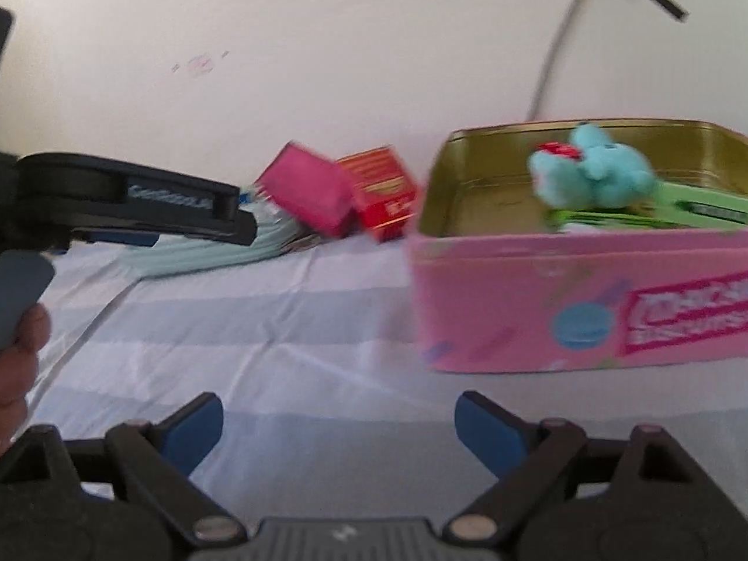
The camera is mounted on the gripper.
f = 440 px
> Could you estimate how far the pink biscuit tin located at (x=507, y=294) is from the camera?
Approximately 183 mm.
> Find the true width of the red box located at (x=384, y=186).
Approximately 58 mm.
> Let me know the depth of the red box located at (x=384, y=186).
Approximately 372 mm.
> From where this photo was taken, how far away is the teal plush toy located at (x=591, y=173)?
Approximately 297 mm.
